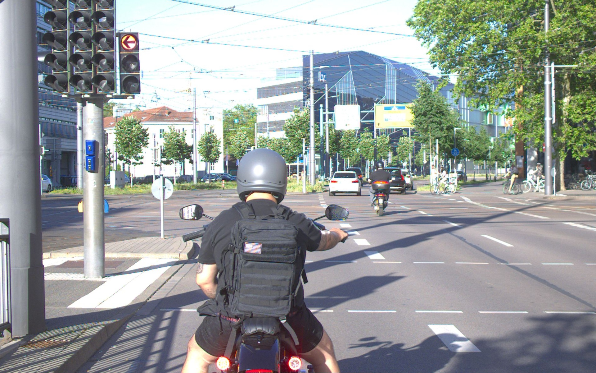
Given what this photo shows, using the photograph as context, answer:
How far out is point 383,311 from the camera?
11.4 m

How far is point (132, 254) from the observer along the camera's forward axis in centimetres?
1710

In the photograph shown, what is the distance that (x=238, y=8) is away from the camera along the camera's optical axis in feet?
89.1

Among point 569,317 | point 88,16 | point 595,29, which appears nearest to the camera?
point 569,317

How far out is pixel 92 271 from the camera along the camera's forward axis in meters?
15.1

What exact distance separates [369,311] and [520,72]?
55288 millimetres

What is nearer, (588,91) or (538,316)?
(538,316)

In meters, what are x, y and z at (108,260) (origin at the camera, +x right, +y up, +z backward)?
(-2.48, -1.02, -14.07)

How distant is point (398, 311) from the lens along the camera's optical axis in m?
11.3

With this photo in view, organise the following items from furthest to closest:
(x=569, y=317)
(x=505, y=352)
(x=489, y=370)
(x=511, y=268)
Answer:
1. (x=511, y=268)
2. (x=569, y=317)
3. (x=505, y=352)
4. (x=489, y=370)

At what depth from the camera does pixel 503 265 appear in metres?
17.1

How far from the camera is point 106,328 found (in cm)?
931

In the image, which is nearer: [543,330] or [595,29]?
[543,330]

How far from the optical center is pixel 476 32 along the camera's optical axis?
6441 centimetres

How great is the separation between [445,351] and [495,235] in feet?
49.3

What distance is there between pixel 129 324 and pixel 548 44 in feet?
177

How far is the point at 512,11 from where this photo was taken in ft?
202

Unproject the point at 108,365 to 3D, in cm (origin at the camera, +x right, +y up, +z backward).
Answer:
(-145, -140, -821)

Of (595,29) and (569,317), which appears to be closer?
(569,317)

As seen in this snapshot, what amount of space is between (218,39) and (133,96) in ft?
62.3

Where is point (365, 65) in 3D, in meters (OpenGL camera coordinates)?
(2.82, 4.75, -43.39)

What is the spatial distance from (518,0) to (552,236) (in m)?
42.8

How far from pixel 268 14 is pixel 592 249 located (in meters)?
15.1
